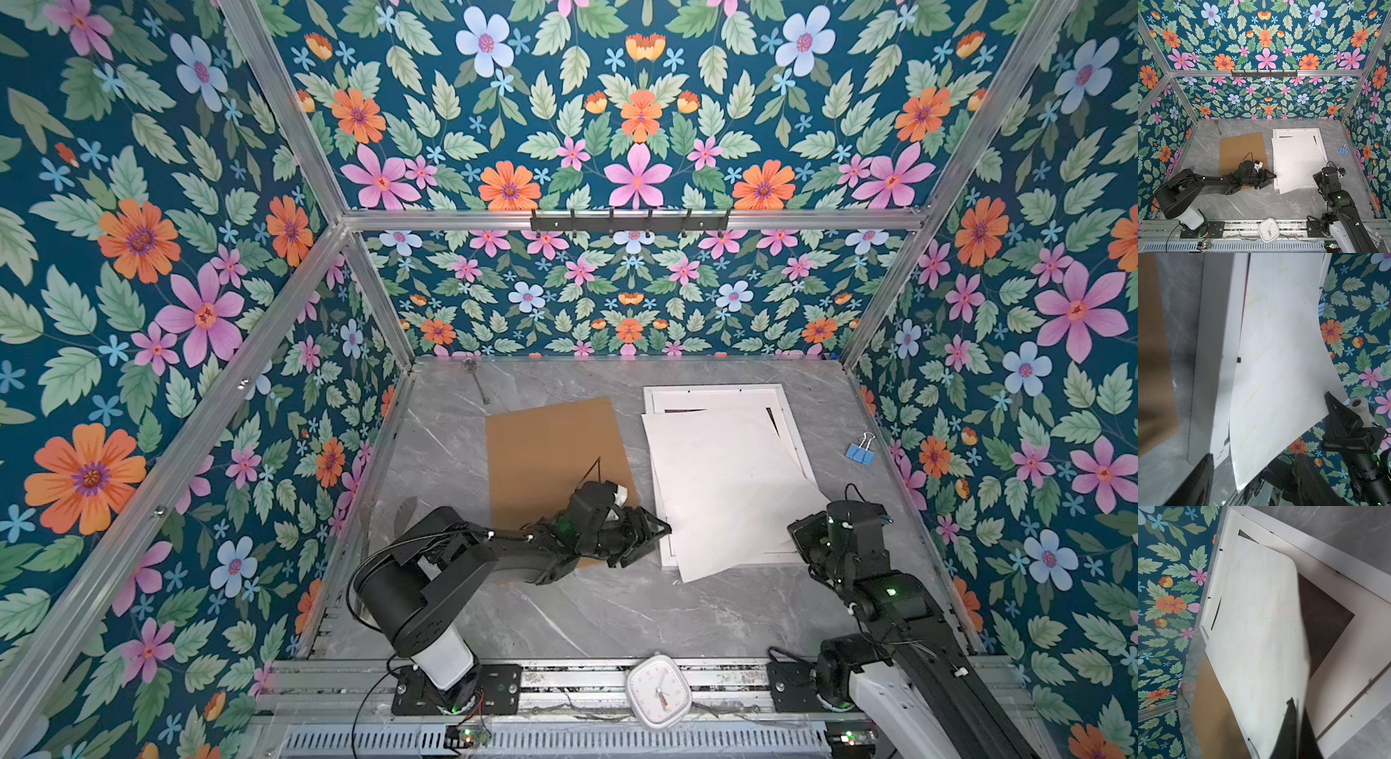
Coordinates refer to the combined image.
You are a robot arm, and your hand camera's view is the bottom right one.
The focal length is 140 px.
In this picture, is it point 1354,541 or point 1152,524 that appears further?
point 1152,524

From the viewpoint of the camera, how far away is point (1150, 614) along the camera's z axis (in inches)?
22.74

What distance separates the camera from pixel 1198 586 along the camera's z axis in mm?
574

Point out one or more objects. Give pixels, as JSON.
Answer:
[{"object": "white mat board", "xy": [1357, 648]}]

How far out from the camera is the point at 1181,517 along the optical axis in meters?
0.439

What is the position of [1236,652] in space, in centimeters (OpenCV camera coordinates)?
(-5.1, 3.6, 29.9)

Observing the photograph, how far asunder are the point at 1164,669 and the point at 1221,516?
654 millimetres

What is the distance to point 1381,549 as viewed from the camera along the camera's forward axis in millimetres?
122

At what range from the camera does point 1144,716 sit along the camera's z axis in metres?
0.870

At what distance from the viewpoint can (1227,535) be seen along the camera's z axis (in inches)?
13.90

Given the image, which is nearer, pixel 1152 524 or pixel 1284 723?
pixel 1284 723

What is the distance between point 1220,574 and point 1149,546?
22.7cm

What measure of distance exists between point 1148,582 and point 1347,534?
57.2 cm

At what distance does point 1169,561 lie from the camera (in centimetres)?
49.6

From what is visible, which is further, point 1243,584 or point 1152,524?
point 1152,524

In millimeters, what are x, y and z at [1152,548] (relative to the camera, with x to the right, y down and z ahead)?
(-301, -218, 464)

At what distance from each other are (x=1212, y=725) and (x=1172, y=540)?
1.723ft

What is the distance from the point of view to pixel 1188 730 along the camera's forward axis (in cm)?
72.0
